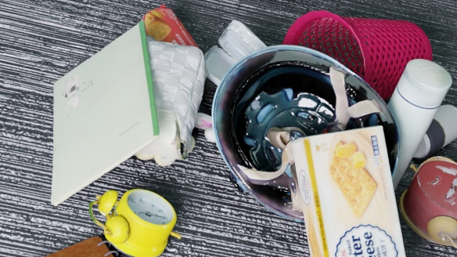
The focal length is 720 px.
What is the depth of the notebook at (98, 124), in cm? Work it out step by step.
Edge pixels: (141, 21), (53, 204)
True size: about 28.3 cm
Size in pixels = sqrt((141 - 53)^2 + (204 - 21)^2) = 203 px
Distance = focal length * true size / size in pixels = 720 * 28.3 / 203 = 100.4 cm
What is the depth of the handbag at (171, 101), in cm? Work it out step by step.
Edge pixels: (178, 44), (165, 165)
True size: about 17.7 cm
Size in pixels = sqrt((178 - 165)^2 + (165 - 44)^2) = 122 px
Distance = focal length * true size / size in pixels = 720 * 17.7 / 122 = 104.5 cm
